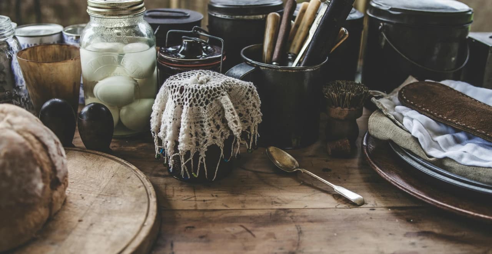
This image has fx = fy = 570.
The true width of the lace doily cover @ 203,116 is 12.7 centimetres.
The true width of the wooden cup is 8.8 centimetres.
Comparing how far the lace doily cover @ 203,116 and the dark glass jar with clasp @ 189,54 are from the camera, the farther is the dark glass jar with clasp.
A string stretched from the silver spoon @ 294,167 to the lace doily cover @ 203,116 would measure 14.6 centimetres.
